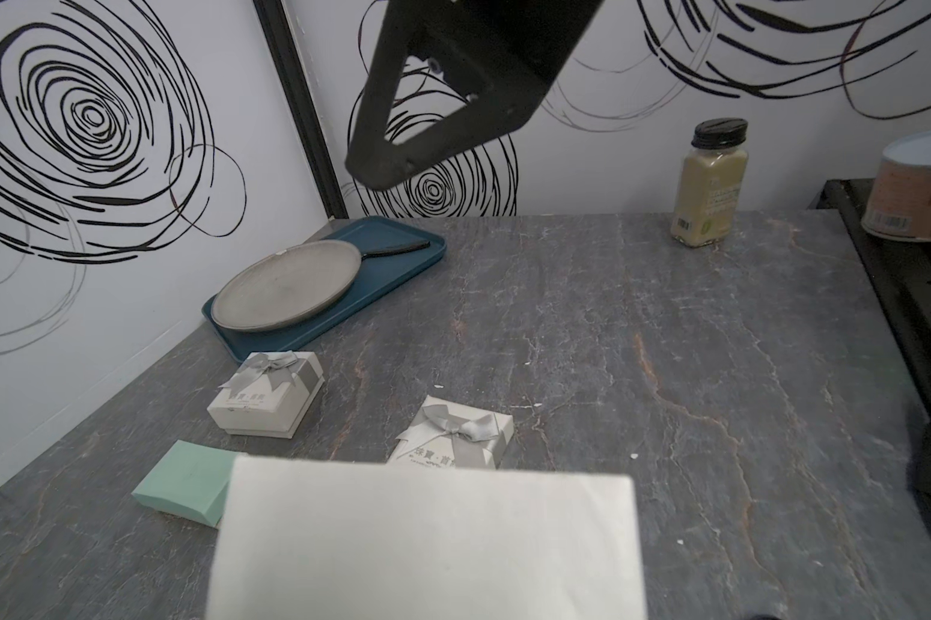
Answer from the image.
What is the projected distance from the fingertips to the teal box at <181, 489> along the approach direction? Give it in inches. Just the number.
7

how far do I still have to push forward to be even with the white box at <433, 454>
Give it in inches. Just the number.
7

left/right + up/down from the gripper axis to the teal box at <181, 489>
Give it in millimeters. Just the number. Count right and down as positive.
(-186, 130)

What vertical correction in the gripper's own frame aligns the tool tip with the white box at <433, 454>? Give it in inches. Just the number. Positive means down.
4

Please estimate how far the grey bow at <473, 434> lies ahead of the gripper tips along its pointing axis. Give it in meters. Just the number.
0.17

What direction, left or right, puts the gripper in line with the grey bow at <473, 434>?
right

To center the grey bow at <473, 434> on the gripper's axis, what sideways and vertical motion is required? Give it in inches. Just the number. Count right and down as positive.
(1, 3)

